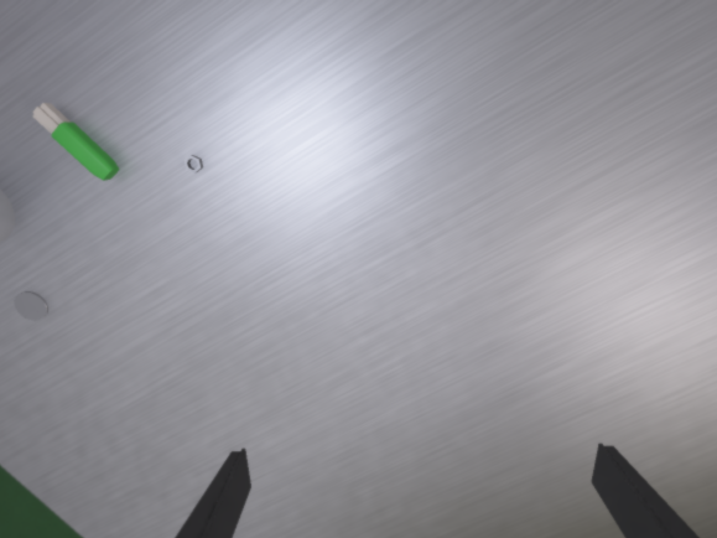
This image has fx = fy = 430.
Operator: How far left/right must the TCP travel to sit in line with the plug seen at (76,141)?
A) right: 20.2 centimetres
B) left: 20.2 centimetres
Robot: B) left: 20.2 centimetres
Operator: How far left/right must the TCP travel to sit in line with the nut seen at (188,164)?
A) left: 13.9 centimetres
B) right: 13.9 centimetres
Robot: A) left: 13.9 centimetres
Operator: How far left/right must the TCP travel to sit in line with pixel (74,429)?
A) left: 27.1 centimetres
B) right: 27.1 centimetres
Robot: A) left: 27.1 centimetres
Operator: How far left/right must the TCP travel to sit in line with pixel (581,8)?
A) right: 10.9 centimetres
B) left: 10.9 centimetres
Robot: A) right: 10.9 centimetres
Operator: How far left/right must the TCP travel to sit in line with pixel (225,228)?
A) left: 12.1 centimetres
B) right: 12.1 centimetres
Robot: A) left: 12.1 centimetres
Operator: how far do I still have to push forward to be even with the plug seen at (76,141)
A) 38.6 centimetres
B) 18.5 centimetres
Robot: B) 18.5 centimetres
